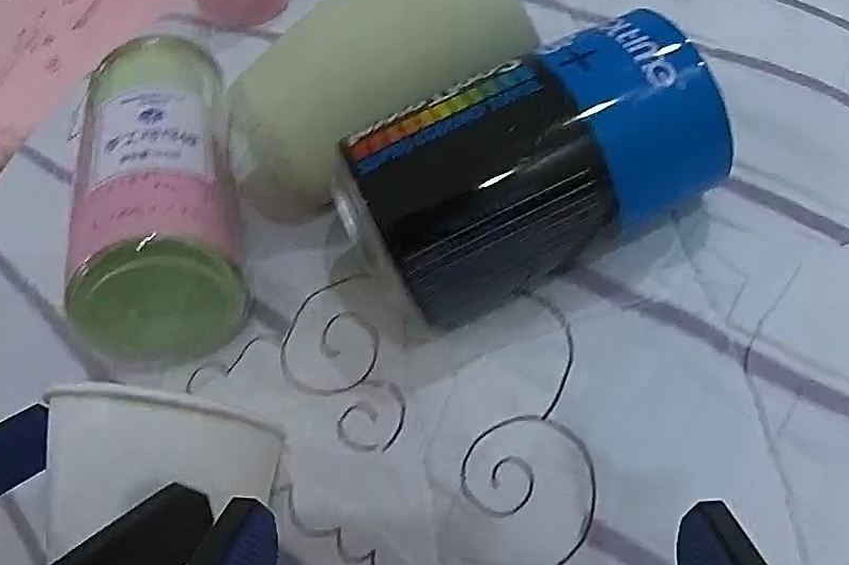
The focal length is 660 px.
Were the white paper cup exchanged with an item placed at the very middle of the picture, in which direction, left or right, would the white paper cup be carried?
right
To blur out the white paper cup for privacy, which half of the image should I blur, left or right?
left
